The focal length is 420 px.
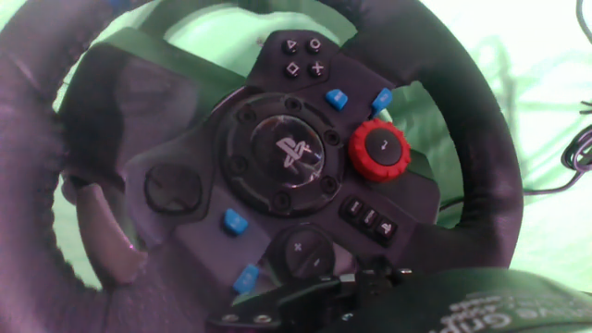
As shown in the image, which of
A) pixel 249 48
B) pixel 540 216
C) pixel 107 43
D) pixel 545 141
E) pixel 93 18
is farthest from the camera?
pixel 540 216

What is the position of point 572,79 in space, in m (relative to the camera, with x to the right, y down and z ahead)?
(0.240, -0.079, 0.373)

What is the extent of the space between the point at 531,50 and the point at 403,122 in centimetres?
12.2

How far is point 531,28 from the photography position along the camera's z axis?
1.166 feet

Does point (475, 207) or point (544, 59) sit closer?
point (475, 207)

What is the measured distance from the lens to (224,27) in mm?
349

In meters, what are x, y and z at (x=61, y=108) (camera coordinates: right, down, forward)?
(-0.148, -0.037, 0.259)

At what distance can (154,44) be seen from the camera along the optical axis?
314mm

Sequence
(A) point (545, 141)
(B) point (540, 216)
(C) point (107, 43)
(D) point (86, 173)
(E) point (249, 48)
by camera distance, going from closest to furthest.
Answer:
(D) point (86, 173) → (C) point (107, 43) → (E) point (249, 48) → (A) point (545, 141) → (B) point (540, 216)

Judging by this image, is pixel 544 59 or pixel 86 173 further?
pixel 544 59

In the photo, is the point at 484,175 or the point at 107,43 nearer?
the point at 484,175

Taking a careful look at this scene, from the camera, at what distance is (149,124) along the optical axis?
0.270 meters

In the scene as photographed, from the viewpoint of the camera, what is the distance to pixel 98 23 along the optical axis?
0.194 metres

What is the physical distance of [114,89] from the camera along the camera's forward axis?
0.271 metres

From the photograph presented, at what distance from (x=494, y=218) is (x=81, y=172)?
24.2 cm

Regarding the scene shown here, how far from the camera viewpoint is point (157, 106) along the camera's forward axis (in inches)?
10.84

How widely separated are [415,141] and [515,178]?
15.7 cm

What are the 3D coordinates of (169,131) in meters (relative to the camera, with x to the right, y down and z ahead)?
(-0.086, -0.024, 0.272)

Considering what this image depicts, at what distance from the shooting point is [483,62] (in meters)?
0.366

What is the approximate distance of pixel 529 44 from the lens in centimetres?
36.1

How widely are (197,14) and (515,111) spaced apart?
0.293m

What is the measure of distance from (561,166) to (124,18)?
0.417m
